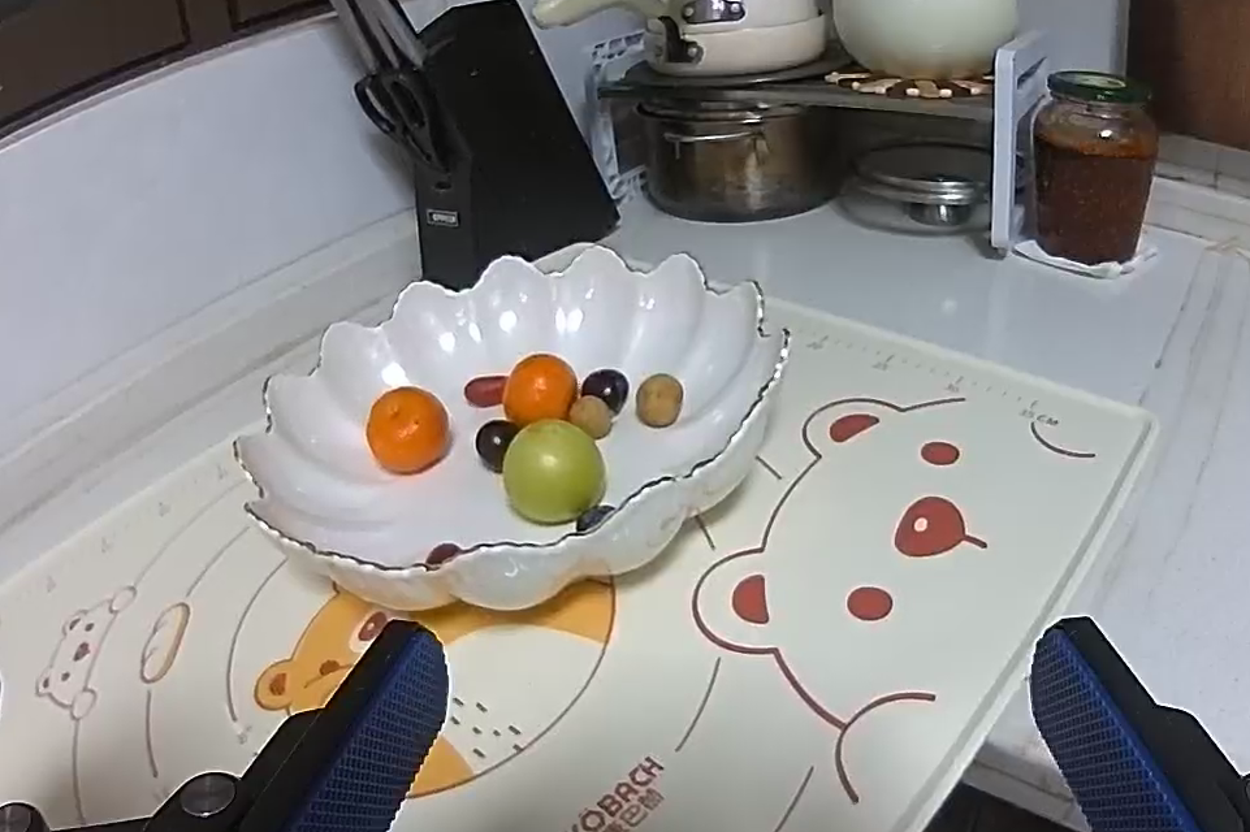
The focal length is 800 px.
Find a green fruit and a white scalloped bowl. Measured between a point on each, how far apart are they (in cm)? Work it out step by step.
Green fruit: at (548, 467), depth ≈ 35.8 cm
White scalloped bowl: at (368, 525), depth ≈ 37.8 cm
Gap across the image ≈ 10.8 cm
Depth gap = 37.8 − 35.8 = 2.0 cm
Total distance = √(gap across the image² + depth gap²) = √(10.8² + 2.0²) = 11.0 cm
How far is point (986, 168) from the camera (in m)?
0.662
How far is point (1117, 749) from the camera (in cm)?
8.1
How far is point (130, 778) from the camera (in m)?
0.253
